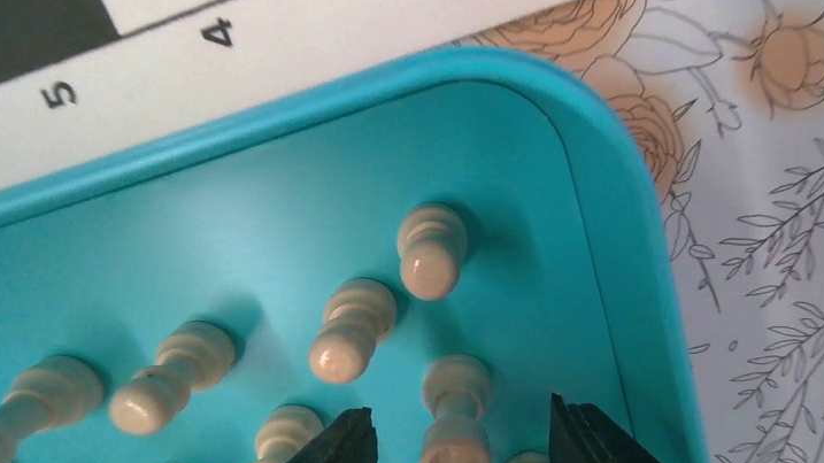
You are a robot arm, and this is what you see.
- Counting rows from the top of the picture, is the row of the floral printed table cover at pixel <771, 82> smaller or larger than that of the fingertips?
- The row number is smaller for the floral printed table cover at pixel <771, 82>.
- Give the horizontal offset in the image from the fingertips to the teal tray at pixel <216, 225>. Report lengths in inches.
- About 2.3 inches left, I think.
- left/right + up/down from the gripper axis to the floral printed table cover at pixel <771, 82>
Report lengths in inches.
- Move the gripper 2.5 inches right and 2.4 inches up.
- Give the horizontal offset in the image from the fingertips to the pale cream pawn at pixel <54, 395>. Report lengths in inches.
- About 3.7 inches left, I think.
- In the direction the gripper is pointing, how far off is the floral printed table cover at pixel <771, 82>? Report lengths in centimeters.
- About 4.0 centimeters.
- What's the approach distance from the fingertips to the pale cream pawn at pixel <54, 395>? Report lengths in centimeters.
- Looks like 1.3 centimeters.
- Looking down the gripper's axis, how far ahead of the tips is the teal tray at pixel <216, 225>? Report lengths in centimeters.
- Still 3.0 centimeters.
